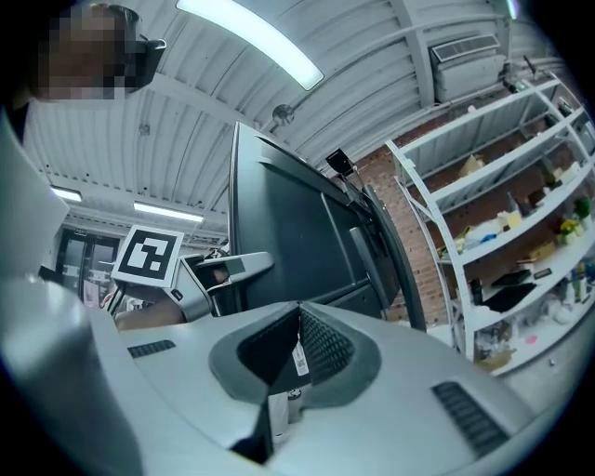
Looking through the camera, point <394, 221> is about 1.3 m away.
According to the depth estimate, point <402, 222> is 1.3 m from the camera.
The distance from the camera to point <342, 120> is 1.5 m.
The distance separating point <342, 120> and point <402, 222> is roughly 1.4 m.
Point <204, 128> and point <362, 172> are 2.0 m apart.
